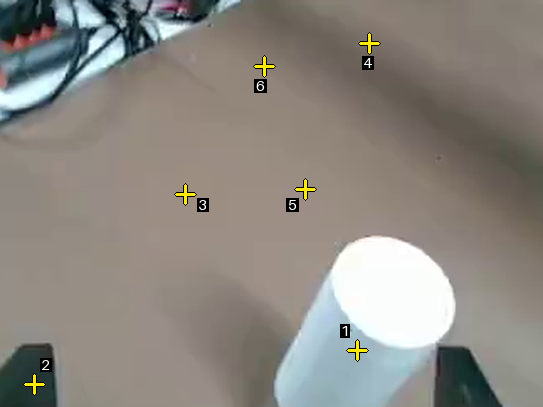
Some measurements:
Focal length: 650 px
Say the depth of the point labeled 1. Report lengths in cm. Roughly 30.5 centimeters
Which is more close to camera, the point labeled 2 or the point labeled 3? The point labeled 2
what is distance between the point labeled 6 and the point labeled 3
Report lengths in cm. Roughly 20.9 centimeters
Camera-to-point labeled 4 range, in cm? Roughly 77.5 centimeters
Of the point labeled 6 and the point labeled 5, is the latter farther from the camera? No
